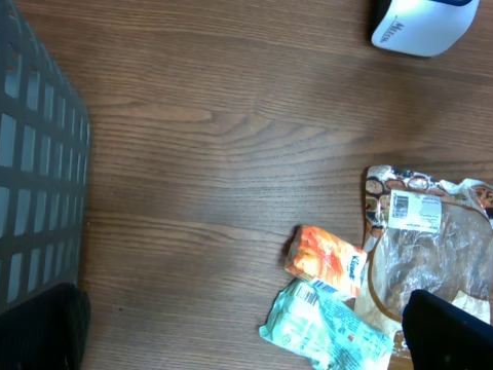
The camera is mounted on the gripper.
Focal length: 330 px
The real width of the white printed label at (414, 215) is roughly 0.050 meters.
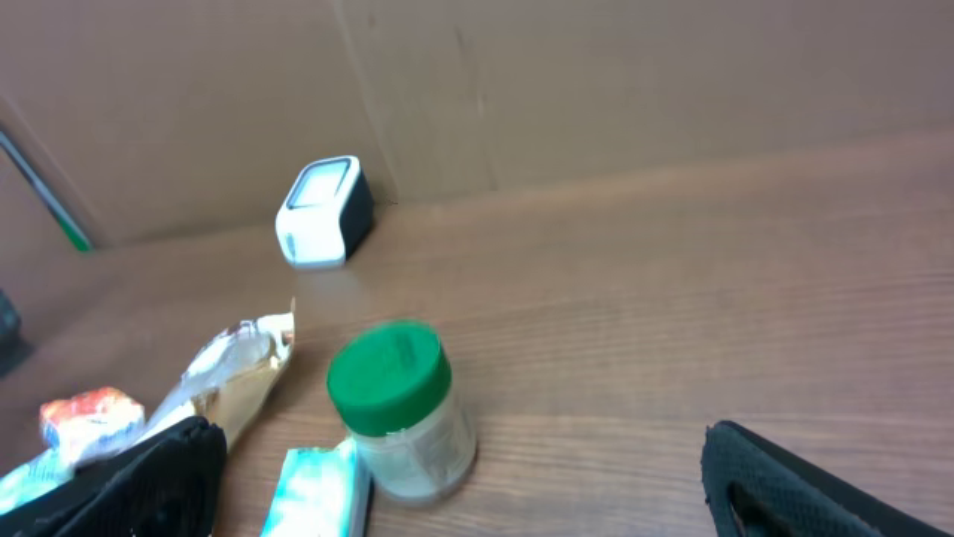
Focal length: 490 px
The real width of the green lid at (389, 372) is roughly 0.060 meters.
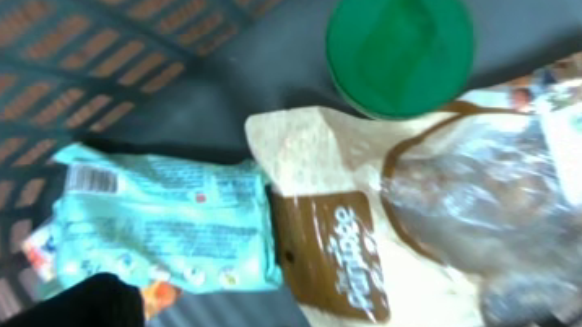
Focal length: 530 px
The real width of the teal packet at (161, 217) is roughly 0.064 meters.
